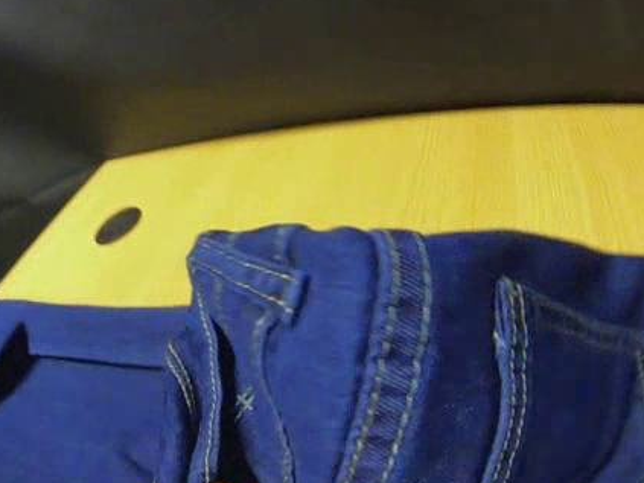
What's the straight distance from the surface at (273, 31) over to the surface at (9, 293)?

37 centimeters

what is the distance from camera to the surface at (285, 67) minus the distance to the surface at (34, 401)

13 centimeters

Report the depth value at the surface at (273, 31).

36 centimeters

